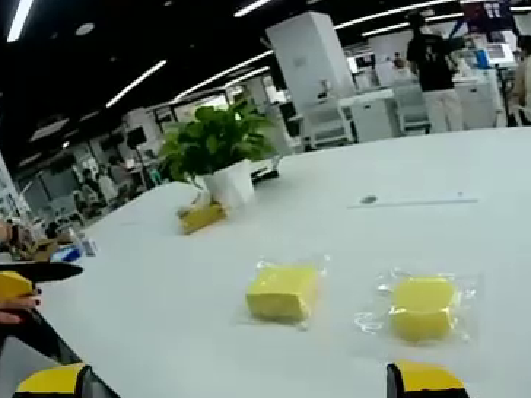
**width of the yellow silicone block at pixel (283, 290), in centimetres?**
9.5 cm

**Is the yellow silicone block at pixel (283, 290) or the potted plant at pixel (212, 147) the nearer one?**
the yellow silicone block

**how far away is the potted plant at pixel (212, 147) from the yellow silicone block at pixel (283, 290)
(Unit: centimetres)**
52.7 cm

